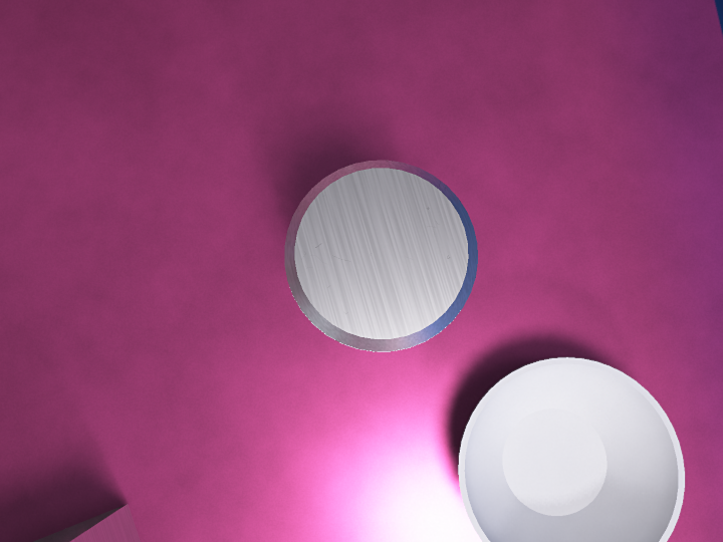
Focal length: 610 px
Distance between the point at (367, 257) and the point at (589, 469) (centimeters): 18.3 centimetres
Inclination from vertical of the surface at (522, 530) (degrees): 46 deg
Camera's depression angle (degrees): 83 deg
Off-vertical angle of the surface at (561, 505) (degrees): 90 deg
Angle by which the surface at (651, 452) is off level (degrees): 48 deg
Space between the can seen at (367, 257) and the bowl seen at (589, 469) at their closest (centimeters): 4.0 centimetres
